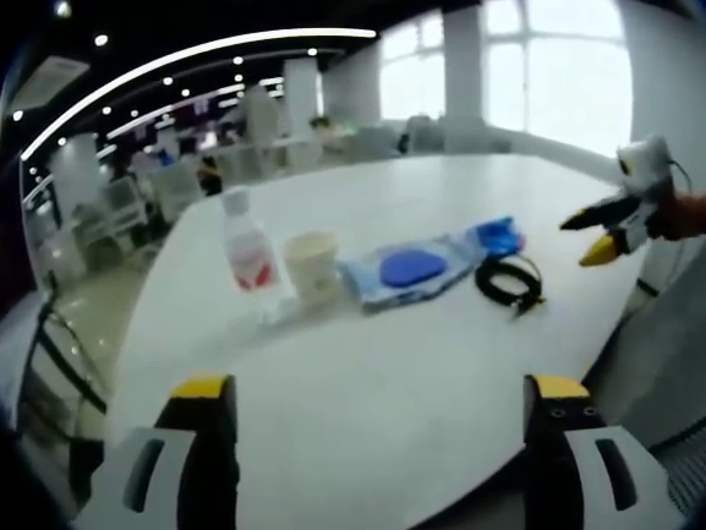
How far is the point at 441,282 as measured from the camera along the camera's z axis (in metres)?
0.362

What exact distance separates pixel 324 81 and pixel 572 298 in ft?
23.353

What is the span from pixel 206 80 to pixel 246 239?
20.670 ft

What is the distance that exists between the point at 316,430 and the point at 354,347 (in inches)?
4.30

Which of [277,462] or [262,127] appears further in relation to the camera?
[262,127]

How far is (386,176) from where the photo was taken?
0.939 m

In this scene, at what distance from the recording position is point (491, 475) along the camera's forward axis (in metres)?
0.139

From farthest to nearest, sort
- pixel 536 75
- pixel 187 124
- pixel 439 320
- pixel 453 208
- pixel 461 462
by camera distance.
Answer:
pixel 187 124, pixel 536 75, pixel 453 208, pixel 439 320, pixel 461 462

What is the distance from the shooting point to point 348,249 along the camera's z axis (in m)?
0.481

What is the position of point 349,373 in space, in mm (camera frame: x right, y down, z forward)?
(-5, 114, 257)

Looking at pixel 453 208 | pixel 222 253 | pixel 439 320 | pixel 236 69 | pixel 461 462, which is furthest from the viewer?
pixel 236 69

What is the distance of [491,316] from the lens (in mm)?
302

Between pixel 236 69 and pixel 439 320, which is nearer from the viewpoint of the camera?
pixel 439 320

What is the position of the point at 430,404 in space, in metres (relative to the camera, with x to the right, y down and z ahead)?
(0.071, 0.133, 0.214)

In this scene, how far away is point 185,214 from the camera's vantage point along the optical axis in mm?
823

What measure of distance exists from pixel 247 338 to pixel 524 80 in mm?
3058

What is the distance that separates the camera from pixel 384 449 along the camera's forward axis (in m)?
0.181

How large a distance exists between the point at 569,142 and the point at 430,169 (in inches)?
73.94

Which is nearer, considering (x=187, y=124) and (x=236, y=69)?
(x=187, y=124)

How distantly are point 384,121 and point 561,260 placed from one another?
14.783 feet

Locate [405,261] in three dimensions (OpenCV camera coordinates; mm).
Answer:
(83, -6, 406)

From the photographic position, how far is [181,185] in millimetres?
2026

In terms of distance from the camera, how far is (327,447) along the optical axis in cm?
18.7
